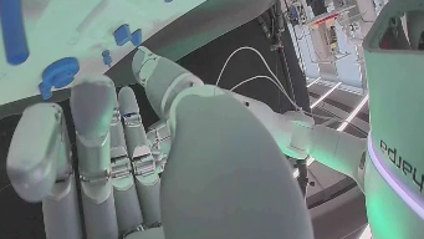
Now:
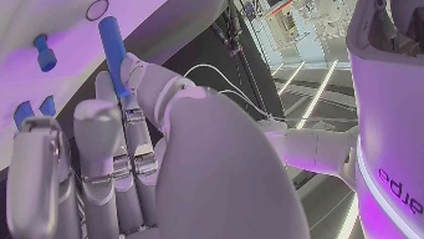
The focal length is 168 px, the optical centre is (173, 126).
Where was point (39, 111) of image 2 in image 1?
[130, 37]
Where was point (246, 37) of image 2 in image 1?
[287, 39]
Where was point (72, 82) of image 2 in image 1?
[154, 26]
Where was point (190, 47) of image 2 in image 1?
[236, 33]
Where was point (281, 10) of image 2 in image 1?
[325, 22]
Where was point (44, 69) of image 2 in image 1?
[166, 0]
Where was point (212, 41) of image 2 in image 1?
[256, 32]
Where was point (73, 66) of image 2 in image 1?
[163, 12]
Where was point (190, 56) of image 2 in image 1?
[235, 41]
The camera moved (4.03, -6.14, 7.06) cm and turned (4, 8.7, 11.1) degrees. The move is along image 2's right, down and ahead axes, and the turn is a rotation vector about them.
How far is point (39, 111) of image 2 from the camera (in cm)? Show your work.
In image 1: (130, 37)
Lens distortion: too large to triangulate
Depth by eye ≈ 17.7 cm
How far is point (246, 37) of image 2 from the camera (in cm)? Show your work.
In image 1: (287, 39)
Lens distortion: too large to triangulate
Depth by eye ≈ 116.1 cm
